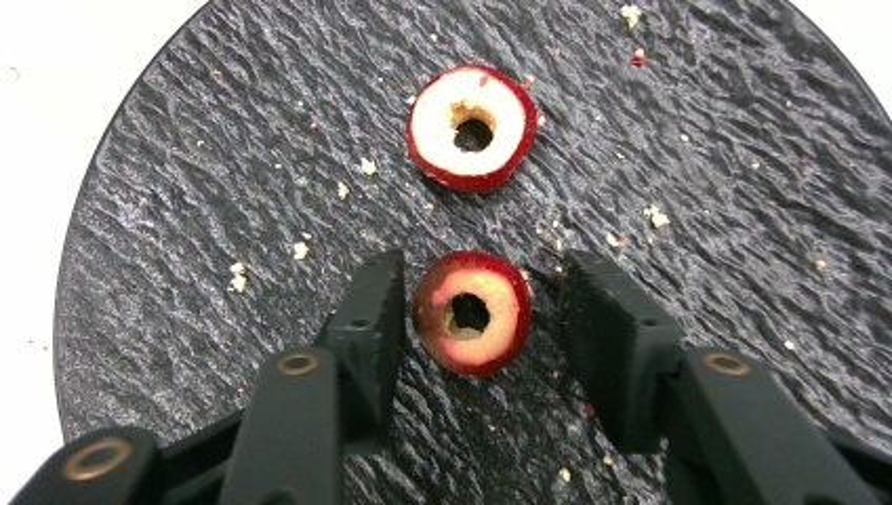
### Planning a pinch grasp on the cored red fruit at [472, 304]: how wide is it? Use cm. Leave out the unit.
2.6

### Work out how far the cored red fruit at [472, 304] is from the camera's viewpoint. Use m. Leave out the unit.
0.108

